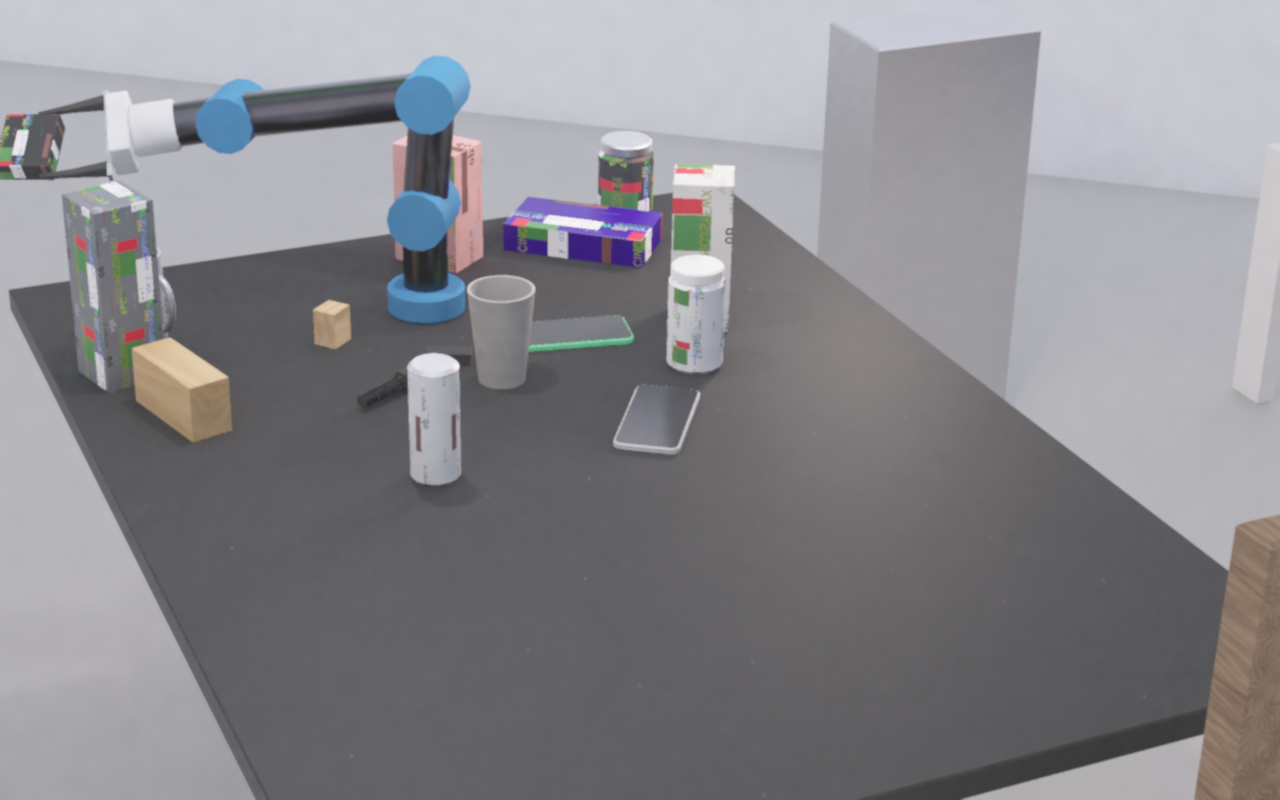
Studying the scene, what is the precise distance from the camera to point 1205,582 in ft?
7.532

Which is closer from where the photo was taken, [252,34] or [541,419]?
[541,419]

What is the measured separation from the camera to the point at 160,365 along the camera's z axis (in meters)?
2.542

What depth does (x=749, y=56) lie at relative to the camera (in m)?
5.734

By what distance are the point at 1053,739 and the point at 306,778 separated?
0.653 m

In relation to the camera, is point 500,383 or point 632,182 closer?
point 500,383

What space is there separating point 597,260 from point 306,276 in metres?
0.373

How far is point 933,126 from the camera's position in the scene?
4.079m

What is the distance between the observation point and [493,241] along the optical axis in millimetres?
3053

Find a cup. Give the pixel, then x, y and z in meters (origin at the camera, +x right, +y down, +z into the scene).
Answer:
(501, 328), at (-0.156, -0.081, 2.614)

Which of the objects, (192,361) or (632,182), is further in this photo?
(632,182)

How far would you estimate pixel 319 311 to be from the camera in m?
2.731

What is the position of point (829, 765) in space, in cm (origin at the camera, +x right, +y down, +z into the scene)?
(16.4, 31.6, 200.5)

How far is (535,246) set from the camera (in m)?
3.010

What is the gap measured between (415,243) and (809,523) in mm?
665

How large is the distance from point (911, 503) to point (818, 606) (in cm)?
23.8

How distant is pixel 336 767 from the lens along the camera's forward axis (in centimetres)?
198.8

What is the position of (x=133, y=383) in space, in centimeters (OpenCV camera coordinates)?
(-57.7, -1.9, 264.3)

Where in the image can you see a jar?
(626, 171)
